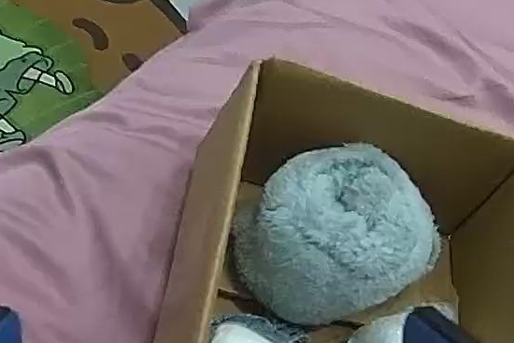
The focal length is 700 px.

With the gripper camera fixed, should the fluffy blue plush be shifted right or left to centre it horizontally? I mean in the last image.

left

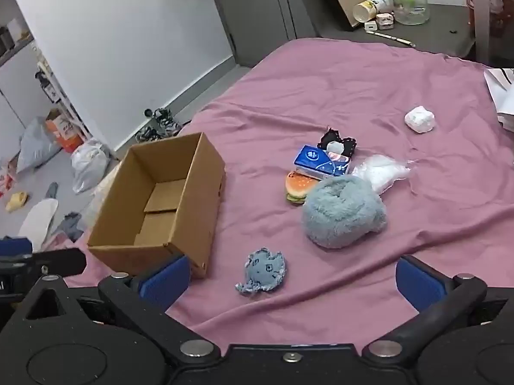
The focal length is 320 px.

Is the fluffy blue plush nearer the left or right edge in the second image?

right

